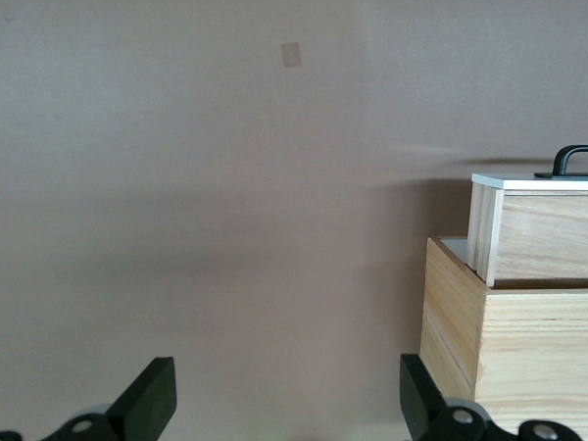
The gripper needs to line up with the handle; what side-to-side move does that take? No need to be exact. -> right 29 centimeters
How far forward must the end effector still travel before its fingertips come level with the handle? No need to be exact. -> approx. 28 centimeters
